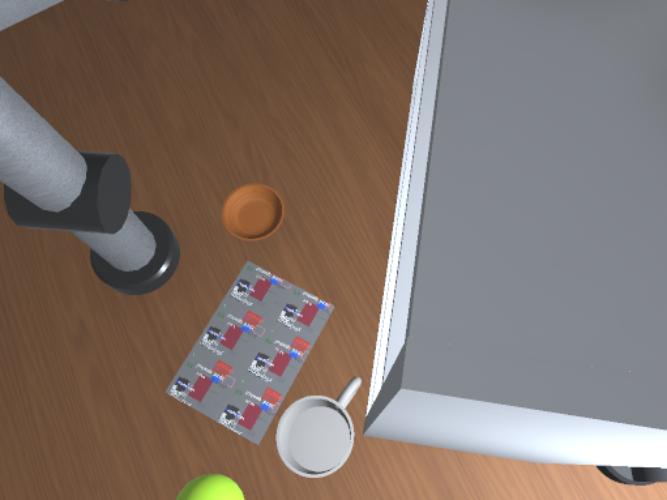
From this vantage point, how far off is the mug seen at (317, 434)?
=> 674 mm
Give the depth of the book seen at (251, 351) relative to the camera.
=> 700 mm
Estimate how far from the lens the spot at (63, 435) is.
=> 685 mm
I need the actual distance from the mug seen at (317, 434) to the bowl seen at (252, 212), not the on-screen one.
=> 283 mm
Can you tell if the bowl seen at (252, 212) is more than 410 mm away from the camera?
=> yes
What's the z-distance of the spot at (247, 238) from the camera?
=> 739 mm
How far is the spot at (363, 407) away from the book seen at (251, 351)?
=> 145 mm
